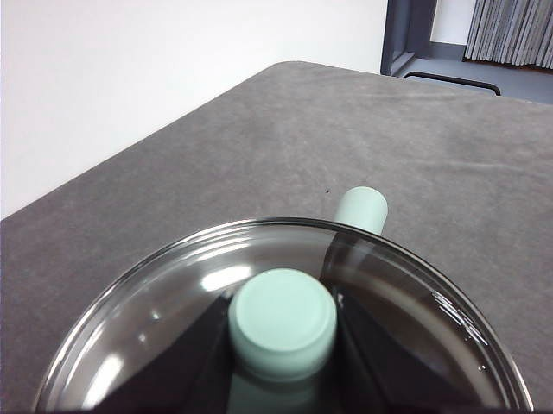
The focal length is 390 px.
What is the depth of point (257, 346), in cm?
9.9
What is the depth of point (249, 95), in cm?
67.8
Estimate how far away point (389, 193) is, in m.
0.452
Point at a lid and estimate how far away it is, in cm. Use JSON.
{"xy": [143, 312], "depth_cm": 16.5}
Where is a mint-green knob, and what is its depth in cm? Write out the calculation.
Location: (282, 310)
Opposite edges: (282, 268), (282, 380)
Size in the image = 380 − 268 = 112 px
Actual size ≈ 3.1 cm
Depth = focal length × actual size / size in the image = 390 × 3.1 / 112 = 10.8 cm
